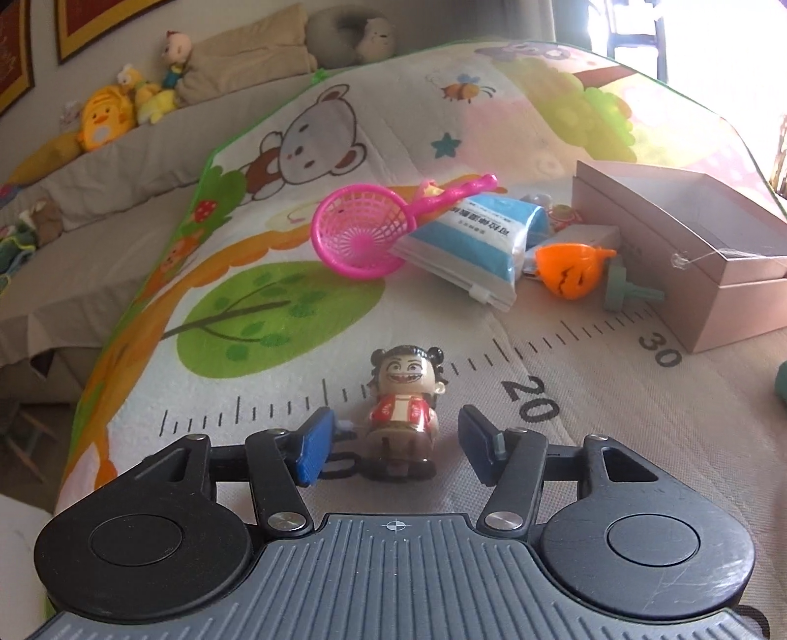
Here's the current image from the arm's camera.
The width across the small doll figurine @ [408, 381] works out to 0.025m.
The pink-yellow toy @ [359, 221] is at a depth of 0.296m.
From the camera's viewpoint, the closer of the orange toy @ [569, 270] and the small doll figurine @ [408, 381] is the small doll figurine.
